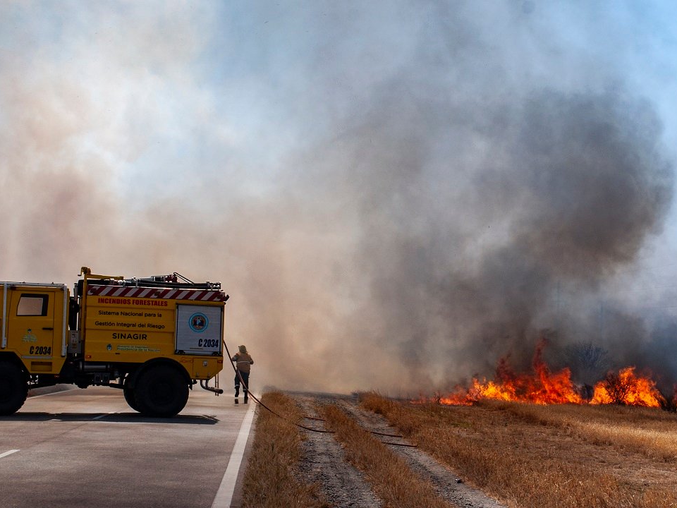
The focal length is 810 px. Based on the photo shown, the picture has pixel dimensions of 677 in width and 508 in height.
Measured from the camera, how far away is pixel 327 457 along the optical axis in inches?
534

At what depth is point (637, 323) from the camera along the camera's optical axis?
136ft

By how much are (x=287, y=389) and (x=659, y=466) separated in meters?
23.5

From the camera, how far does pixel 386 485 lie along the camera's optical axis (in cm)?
1082

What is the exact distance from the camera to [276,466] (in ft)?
35.0

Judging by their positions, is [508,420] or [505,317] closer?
[508,420]

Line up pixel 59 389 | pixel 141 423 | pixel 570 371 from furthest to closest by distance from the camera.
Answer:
pixel 570 371 > pixel 59 389 > pixel 141 423

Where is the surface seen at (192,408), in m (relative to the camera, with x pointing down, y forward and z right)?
(4.13, 21.64, -3.91)

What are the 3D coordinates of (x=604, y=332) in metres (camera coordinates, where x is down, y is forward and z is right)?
(4.00, 41.39, 13.54)

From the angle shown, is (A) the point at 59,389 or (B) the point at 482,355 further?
(B) the point at 482,355

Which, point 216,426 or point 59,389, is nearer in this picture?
point 216,426

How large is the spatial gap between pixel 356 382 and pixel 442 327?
17.8ft

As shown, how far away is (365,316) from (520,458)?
1163 inches

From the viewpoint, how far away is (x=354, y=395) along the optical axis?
3280 cm

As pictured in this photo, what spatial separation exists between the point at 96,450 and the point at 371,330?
32980 millimetres

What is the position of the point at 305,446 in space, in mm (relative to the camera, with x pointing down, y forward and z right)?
(3482, 14593, -605)

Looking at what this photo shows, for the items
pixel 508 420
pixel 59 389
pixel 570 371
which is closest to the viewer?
pixel 508 420

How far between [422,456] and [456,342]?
27.4 m

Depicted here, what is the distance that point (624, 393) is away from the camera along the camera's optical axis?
35838 mm

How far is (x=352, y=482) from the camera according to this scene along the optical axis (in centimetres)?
1138

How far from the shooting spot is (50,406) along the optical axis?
68.7ft

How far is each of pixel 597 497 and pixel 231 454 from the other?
527cm

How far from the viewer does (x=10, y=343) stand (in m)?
17.6
